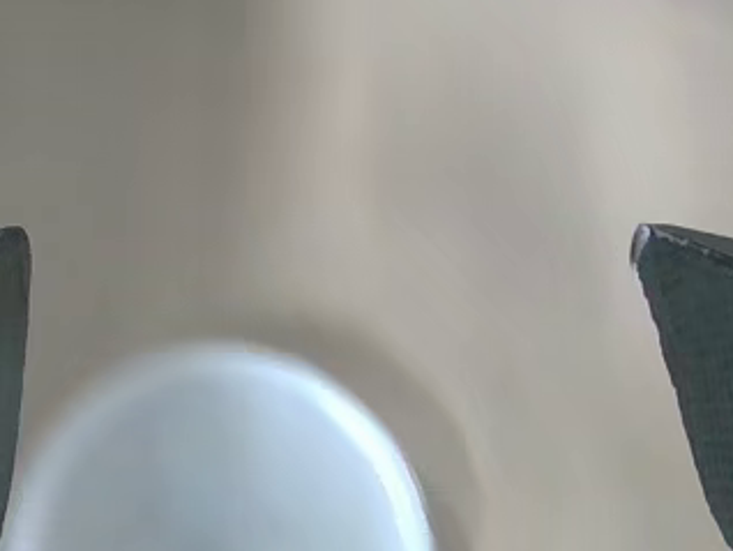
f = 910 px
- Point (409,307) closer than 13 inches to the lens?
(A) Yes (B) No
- A
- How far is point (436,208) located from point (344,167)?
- 0.8 inches.
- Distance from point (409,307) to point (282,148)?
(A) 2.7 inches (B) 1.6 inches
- B
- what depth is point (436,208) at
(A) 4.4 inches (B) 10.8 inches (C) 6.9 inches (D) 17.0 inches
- C
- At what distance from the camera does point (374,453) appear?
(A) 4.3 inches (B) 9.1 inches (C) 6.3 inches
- C
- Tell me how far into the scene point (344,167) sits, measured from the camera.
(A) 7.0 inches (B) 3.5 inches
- A
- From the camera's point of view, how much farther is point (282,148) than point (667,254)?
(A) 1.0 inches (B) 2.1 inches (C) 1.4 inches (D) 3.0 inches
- D
